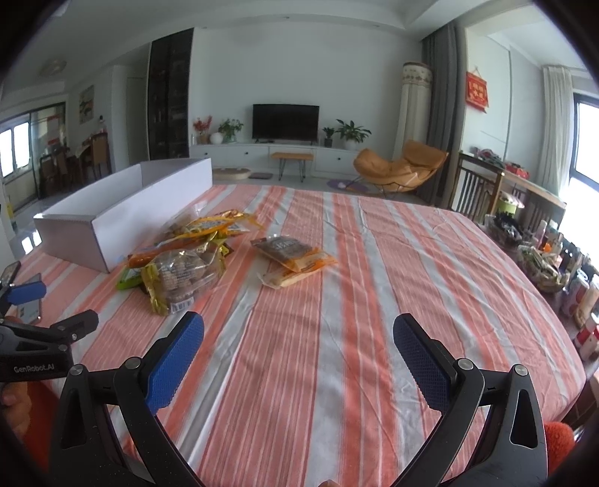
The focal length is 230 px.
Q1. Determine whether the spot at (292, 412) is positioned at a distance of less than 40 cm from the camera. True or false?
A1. True.

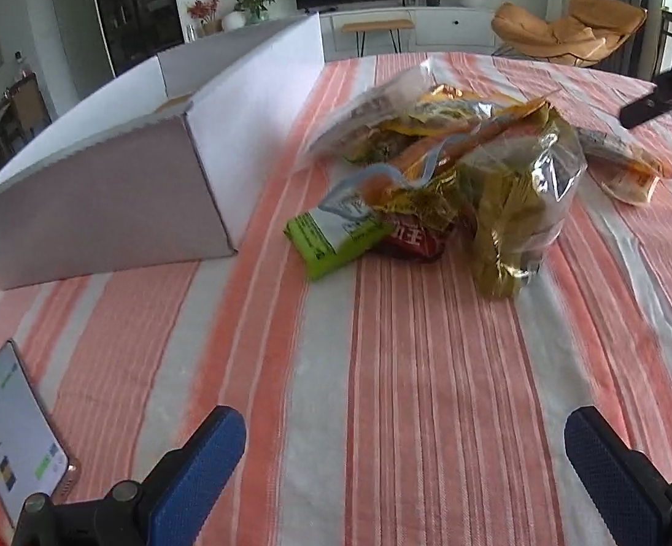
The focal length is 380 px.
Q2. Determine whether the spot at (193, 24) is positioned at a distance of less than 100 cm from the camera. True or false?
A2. False.

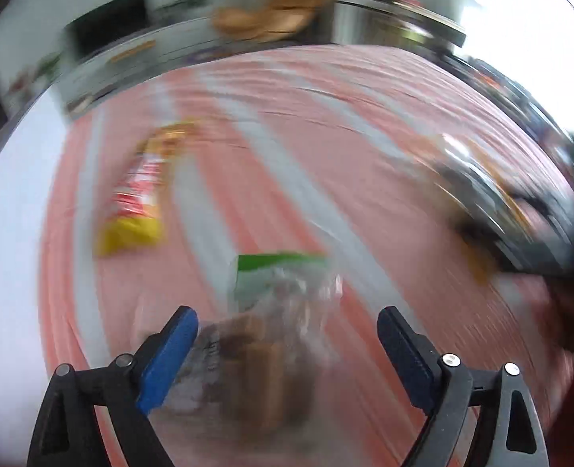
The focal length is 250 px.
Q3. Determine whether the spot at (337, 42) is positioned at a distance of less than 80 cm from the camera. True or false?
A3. False.

